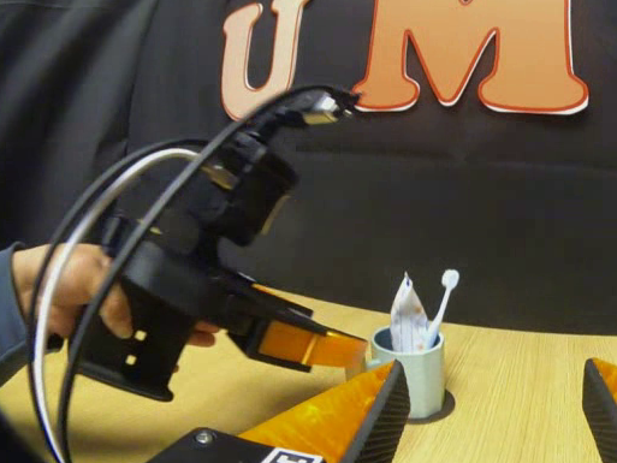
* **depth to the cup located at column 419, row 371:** 34.3 centimeters.
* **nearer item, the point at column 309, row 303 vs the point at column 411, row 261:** The point at column 411, row 261.
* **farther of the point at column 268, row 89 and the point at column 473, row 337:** The point at column 268, row 89.
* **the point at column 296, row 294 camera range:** 81.9 centimeters.
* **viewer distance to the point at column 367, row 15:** 53.5 centimeters.
